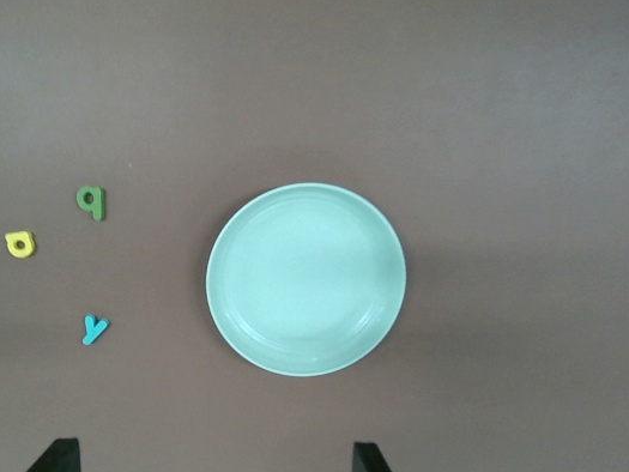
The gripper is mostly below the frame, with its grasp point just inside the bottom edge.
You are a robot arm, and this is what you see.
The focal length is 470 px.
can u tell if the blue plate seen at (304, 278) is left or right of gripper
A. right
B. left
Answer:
A. right
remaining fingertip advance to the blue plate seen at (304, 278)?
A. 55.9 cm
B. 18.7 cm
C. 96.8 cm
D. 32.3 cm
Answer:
D. 32.3 cm
